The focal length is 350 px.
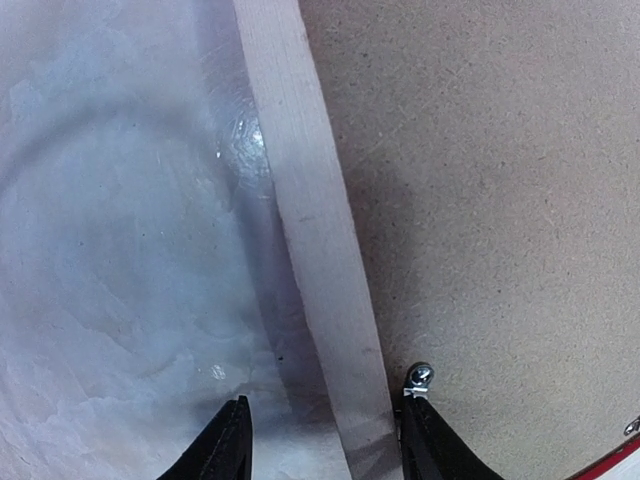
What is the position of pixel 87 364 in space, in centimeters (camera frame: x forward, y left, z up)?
(10.1, 8.3, -4.4)

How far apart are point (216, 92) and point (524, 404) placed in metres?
0.142

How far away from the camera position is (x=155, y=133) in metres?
0.092

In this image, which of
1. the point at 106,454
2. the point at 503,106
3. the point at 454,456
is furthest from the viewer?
the point at 106,454

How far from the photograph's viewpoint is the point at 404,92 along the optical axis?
8.5 cm

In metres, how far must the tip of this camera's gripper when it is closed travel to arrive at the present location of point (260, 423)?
0.027

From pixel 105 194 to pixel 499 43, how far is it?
0.126 meters

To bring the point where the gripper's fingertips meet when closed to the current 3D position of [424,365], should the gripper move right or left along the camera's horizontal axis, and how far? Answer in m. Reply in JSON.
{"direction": "right", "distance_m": 0.029}

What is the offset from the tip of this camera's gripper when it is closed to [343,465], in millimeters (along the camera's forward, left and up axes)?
(17, -7, -31)

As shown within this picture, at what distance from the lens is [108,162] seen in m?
0.092

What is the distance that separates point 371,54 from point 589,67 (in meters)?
0.078

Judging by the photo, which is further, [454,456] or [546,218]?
[546,218]

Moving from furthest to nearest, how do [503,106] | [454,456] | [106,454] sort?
1. [106,454]
2. [503,106]
3. [454,456]

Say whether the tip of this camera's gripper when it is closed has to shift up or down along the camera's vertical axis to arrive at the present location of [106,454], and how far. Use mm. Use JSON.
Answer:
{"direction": "down", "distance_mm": 37}

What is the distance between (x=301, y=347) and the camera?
10.3 cm

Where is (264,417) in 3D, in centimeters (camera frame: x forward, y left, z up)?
(10.7, 1.9, -5.9)

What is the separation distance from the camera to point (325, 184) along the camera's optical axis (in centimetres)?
8.7

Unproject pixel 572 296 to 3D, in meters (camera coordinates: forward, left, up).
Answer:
(0.095, -0.083, -0.018)

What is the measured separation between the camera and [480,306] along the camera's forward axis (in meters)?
0.094

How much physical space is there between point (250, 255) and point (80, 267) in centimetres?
5.8

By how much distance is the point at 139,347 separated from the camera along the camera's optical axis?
101 mm

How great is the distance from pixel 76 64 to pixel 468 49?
12.2cm

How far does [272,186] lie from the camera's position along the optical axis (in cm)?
9.6

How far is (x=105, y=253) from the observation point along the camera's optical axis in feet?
0.316

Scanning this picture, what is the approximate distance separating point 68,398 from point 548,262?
0.579 ft

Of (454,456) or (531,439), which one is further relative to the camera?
(531,439)

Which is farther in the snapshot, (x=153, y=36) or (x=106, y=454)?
(x=106, y=454)
